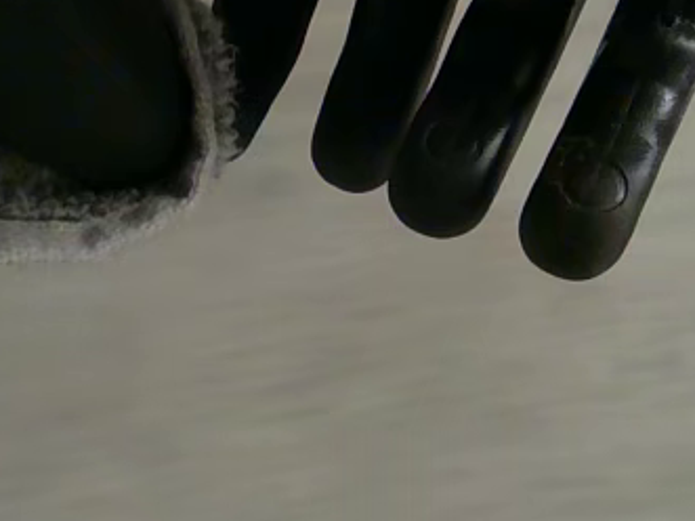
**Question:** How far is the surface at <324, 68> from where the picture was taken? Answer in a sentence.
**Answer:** The surface at <324, 68> appears at a camera distance of 20.7 inches.

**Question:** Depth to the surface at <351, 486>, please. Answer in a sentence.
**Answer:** Measured from the camera, the surface at <351, 486> is 19.2 inches away.

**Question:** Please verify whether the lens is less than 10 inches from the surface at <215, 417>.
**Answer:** no

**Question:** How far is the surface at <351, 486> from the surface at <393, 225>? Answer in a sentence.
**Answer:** The Euclidean distance from the surface at <351, 486> to the surface at <393, 225> measures 6.3 inches.

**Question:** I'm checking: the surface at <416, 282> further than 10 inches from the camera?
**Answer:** yes

